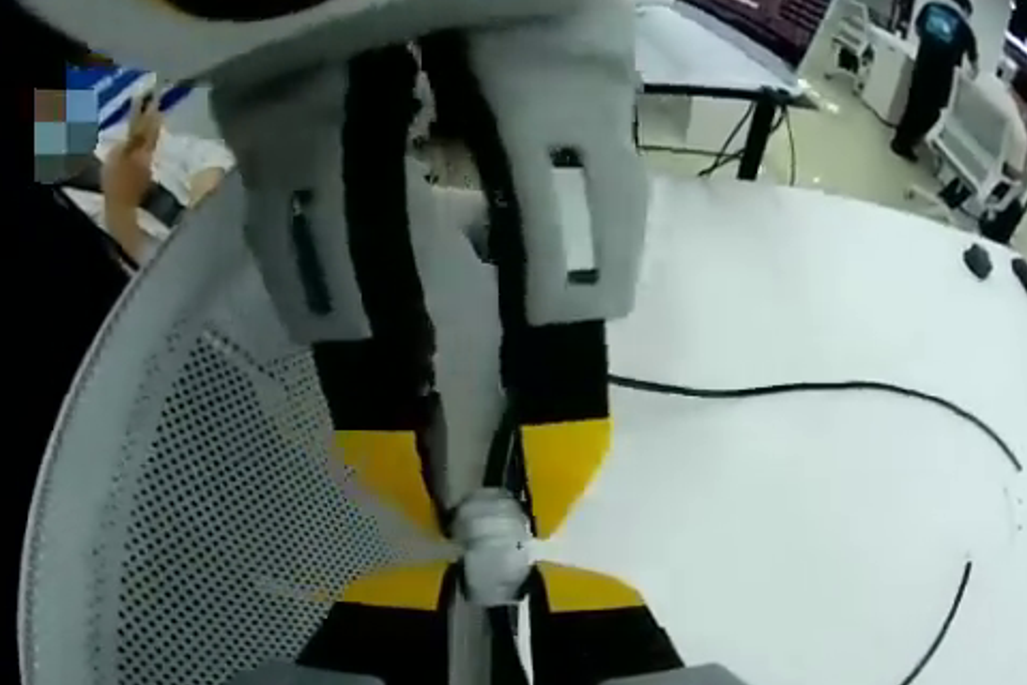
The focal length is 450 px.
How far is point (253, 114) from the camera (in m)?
0.065
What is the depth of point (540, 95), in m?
0.063
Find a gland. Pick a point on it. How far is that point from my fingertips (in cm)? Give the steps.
Where the fingertips would meet: pixel (513, 574), depth: about 12.5 cm
Gland: pixel (495, 542), depth: about 10.1 cm
Ahead = object depth - fingertip depth = 10.1 - 12.5 = -2.4 cm
Right of the fingertips: about -0.5 cm
Down from the fingertips: about -2.1 cm
Straight-line distance = sqrt(ahead^2 + right^2 + down^2) = sqrt((-2.4)^2 + (-0.5)^2 + (-2.1)^2) = 3.2 cm
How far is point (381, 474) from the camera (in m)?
0.102
